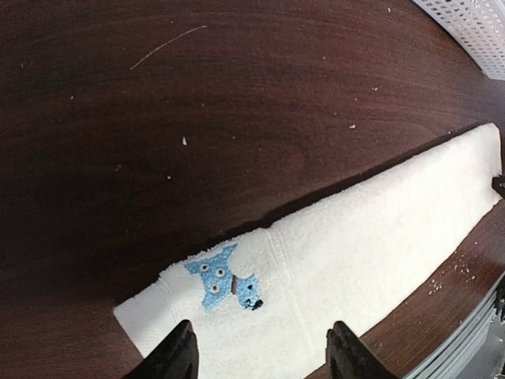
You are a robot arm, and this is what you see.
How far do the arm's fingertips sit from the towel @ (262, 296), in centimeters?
6.4 cm
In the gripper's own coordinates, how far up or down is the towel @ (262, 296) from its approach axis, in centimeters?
3.4 cm down
